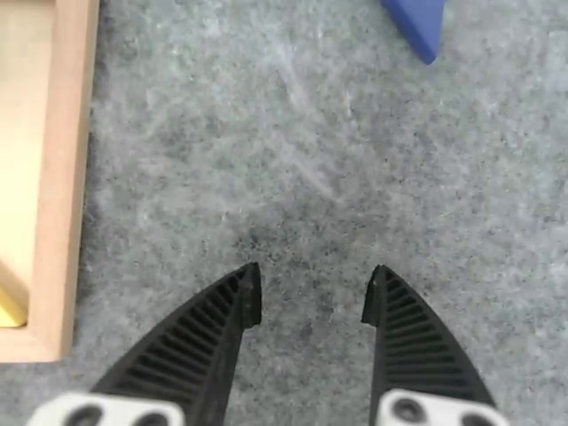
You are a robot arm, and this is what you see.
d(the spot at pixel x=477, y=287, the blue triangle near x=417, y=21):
10 centimetres
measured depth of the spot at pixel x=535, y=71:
16 centimetres
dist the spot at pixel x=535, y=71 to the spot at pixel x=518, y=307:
9 centimetres
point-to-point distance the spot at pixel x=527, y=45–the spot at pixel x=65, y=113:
17 centimetres
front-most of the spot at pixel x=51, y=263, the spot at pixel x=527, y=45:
The spot at pixel x=51, y=263
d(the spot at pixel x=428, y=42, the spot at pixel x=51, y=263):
14 centimetres
